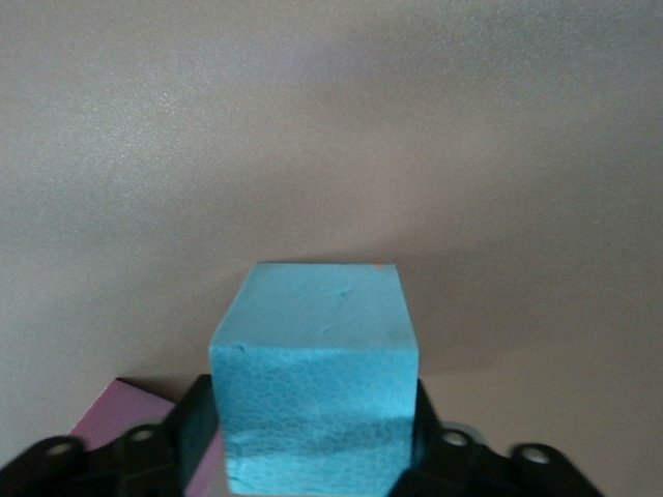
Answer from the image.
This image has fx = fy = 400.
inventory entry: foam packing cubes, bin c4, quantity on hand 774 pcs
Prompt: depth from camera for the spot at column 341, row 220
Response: 15.8cm

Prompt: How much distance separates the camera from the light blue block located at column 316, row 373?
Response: 11.4cm

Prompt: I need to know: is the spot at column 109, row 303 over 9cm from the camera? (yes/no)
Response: yes

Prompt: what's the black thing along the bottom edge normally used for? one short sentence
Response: it's a gripper, used for grabbing and holding objects.

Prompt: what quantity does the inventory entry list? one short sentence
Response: the entry lists 774 pcs on hand.

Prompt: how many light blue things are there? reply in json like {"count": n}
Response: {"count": 1}

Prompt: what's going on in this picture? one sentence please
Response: a light blue foam-like block sits between the black fingers of a gripper, with a pink object partly hidden behind the left finger and a plain greyish surface all around.

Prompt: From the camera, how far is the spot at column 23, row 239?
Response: 16.8cm

